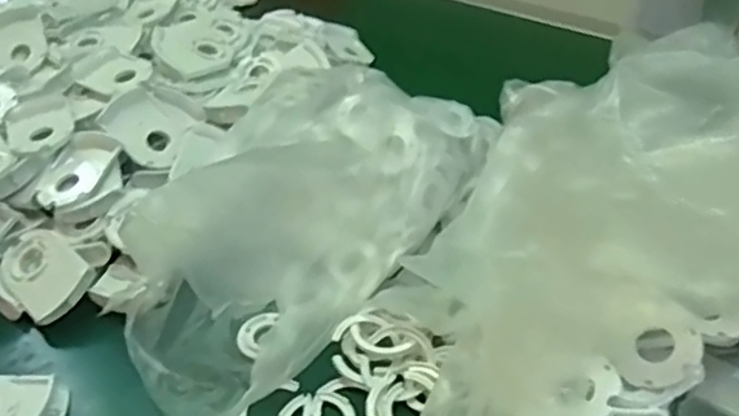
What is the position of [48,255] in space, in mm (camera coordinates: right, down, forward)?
(-264, 39, 581)

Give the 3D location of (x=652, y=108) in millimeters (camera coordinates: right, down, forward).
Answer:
(211, -74, 546)

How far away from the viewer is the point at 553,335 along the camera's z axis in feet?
1.541

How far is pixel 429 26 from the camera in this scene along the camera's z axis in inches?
49.96

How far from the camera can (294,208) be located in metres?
0.567

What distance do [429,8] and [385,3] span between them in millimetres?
77

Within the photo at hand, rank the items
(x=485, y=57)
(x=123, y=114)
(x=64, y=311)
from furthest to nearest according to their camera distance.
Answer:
(x=485, y=57) → (x=123, y=114) → (x=64, y=311)

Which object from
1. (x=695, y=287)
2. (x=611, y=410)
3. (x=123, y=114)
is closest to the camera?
(x=611, y=410)

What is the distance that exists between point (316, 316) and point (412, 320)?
0.070 metres

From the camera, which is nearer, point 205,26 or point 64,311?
point 64,311

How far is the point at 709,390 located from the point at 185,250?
39.0cm

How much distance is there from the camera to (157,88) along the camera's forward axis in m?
0.700

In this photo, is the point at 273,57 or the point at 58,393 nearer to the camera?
the point at 58,393

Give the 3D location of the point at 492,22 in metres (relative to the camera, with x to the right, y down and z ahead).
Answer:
(0.212, -0.320, 1.253)

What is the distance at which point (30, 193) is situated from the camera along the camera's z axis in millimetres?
625

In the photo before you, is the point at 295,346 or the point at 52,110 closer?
the point at 295,346

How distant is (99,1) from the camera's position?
837mm

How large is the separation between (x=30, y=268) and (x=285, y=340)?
0.792ft

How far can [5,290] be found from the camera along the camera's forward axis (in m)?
0.580

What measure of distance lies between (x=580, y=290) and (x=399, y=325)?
13.0 cm

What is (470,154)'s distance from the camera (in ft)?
2.080

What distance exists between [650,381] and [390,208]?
228mm

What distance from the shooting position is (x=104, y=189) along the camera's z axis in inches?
23.88
